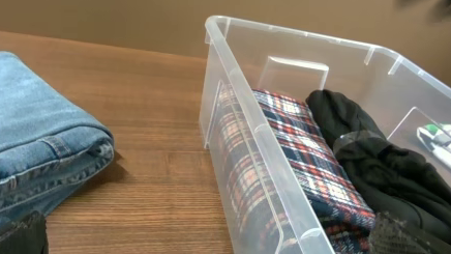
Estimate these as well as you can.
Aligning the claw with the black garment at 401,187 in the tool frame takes 6.9 in right and 5.0 in down.
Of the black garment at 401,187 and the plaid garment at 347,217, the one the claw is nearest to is the plaid garment.
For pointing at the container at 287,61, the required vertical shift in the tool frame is down.
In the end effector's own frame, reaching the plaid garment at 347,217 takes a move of 4.5 in right, 5.2 in down and 5.6 in forward.
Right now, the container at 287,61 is 14.8 in from the gripper tips.
